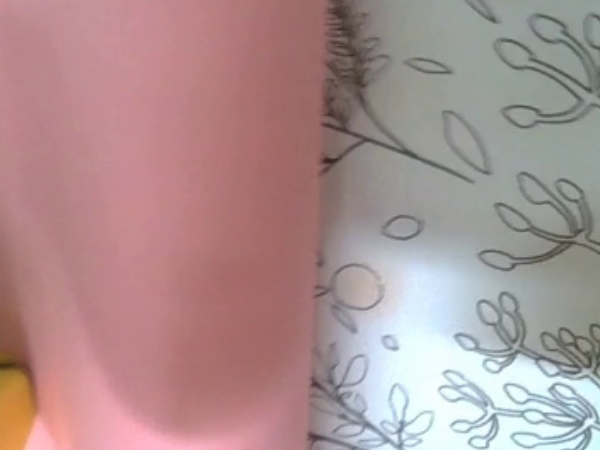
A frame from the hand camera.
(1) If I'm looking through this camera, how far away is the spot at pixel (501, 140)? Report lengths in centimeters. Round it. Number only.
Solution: 11
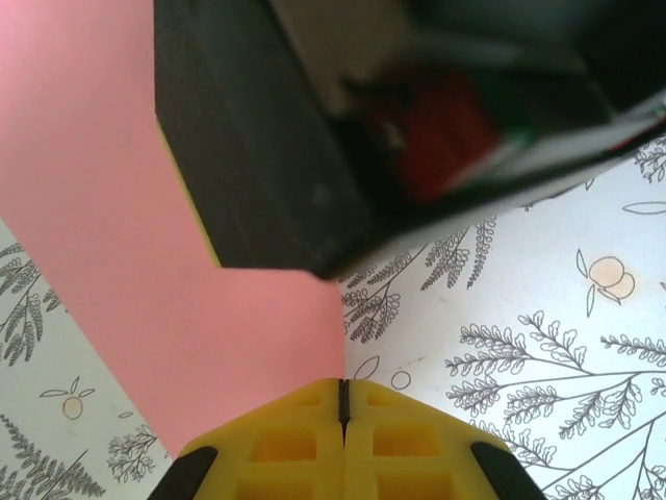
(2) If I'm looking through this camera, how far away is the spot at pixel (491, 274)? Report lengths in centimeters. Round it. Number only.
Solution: 12
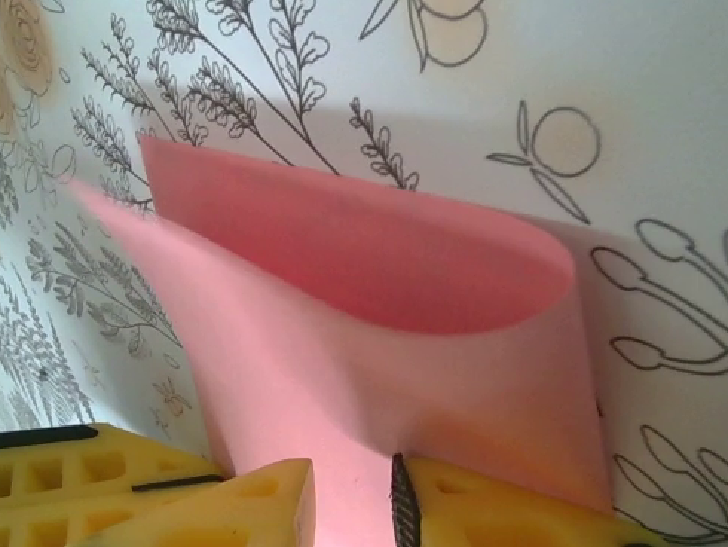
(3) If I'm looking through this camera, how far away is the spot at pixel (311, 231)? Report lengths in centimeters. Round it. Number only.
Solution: 9
